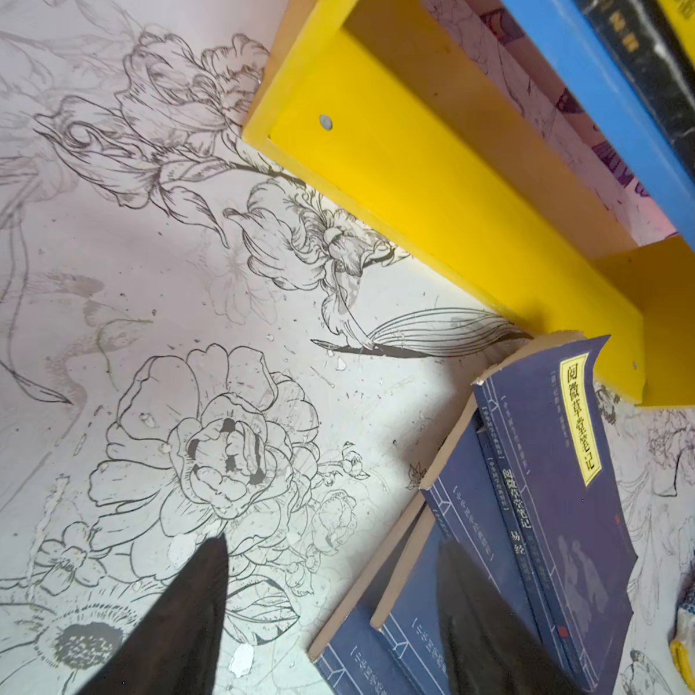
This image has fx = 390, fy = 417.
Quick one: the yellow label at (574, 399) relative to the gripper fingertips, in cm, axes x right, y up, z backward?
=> (18.7, 0.8, -20.2)
